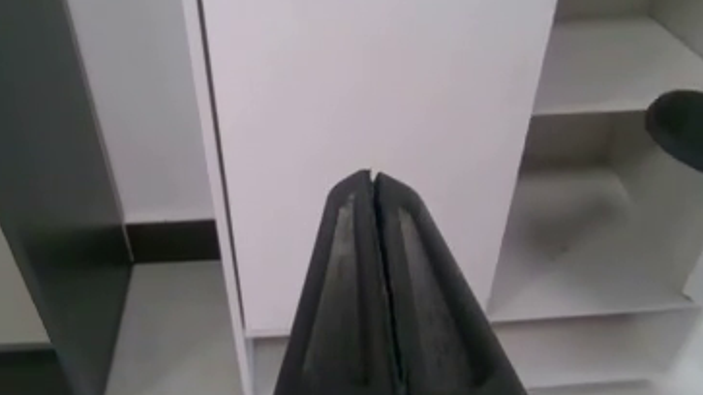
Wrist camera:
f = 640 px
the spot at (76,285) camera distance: 26.6 in
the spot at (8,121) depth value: 21.4 in
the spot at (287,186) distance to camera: 21.5 in
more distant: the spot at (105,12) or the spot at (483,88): the spot at (105,12)
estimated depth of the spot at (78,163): 28.2 in
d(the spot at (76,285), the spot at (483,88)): 18.6 in
